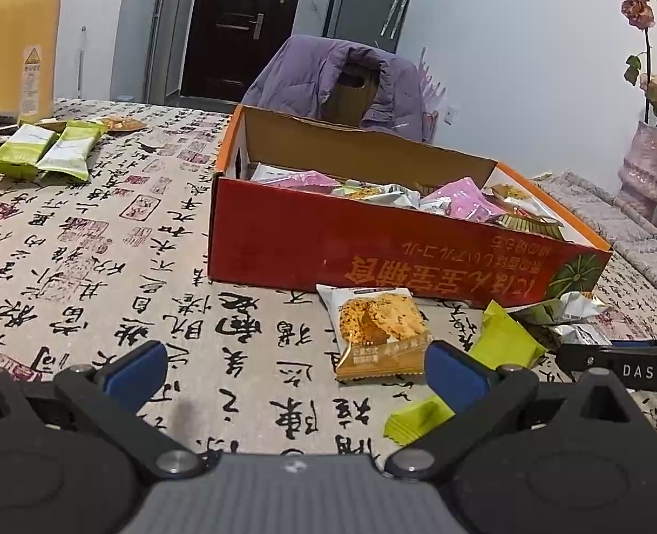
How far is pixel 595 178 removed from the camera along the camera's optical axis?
0.960 metres

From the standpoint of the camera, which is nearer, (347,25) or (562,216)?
(562,216)

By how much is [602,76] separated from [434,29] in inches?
59.45

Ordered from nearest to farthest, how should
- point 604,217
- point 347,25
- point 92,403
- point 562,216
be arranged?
point 92,403 → point 562,216 → point 604,217 → point 347,25

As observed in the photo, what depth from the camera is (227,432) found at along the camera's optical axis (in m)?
0.159

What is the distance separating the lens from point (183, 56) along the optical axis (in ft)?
13.108

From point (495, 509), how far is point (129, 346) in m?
0.182

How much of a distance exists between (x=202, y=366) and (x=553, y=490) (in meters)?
0.169

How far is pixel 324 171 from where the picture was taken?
44.8 cm

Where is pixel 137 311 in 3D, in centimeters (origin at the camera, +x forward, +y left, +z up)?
(20.4, 10.4, -2.6)

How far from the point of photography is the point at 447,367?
0.121 m

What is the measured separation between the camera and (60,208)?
27.0 cm

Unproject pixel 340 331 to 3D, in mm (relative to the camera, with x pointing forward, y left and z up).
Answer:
(216, -7, -35)

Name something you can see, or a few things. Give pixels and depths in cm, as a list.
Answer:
- biscuit packet [376, 331]: 20.8 cm

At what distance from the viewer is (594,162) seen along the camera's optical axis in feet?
3.161

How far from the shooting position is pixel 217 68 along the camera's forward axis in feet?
13.568

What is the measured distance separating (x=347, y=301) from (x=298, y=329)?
0.032 metres

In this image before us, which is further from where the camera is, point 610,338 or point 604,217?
point 604,217
